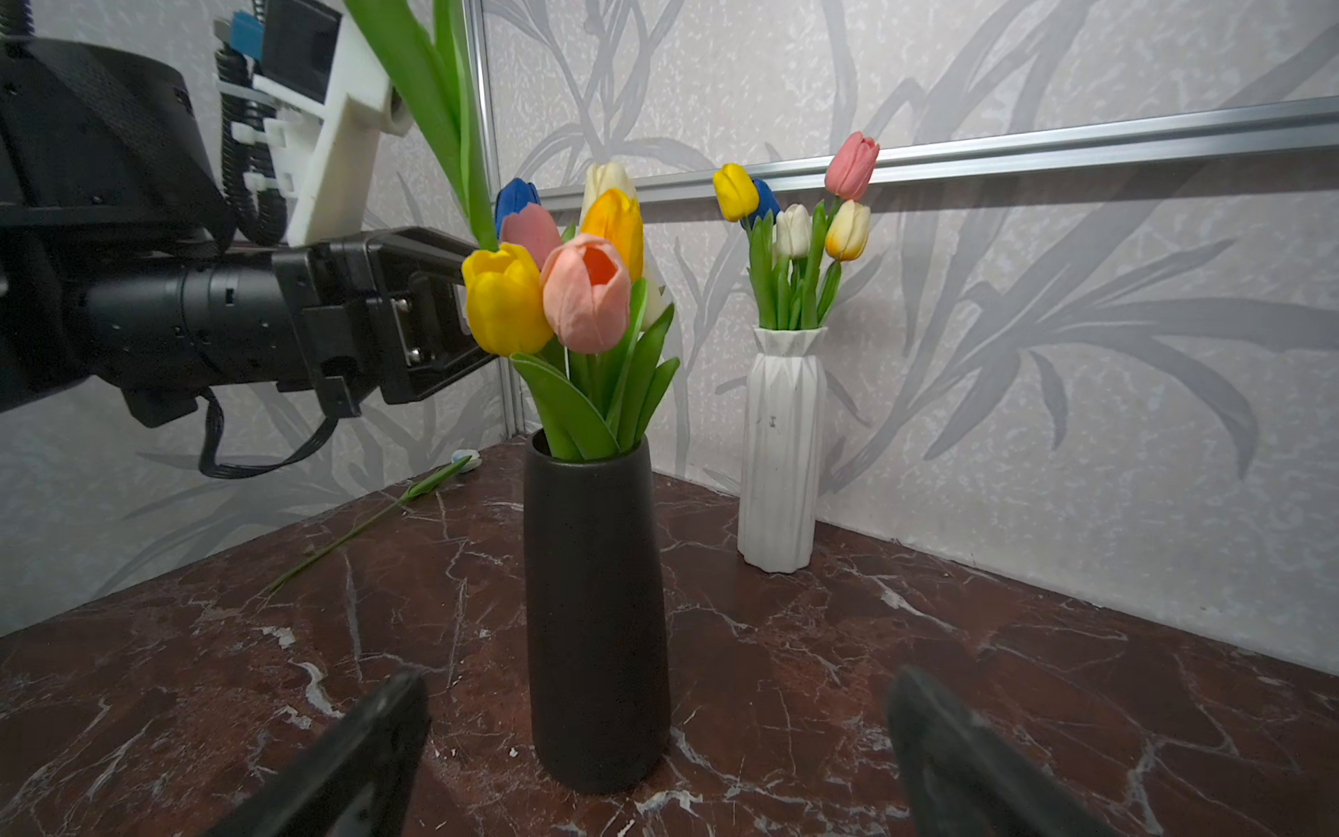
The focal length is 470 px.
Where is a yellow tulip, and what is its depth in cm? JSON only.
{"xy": [504, 291], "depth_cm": 19.5}
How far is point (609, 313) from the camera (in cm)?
19.0
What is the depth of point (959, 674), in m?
0.383
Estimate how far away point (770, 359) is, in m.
0.455
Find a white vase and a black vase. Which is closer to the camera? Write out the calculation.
White vase: pixel (788, 381), depth ≈ 44.6 cm
Black vase: pixel (597, 655), depth ≈ 27.2 cm
Comparison: 27.2 < 44.6
Closer to the camera: black vase
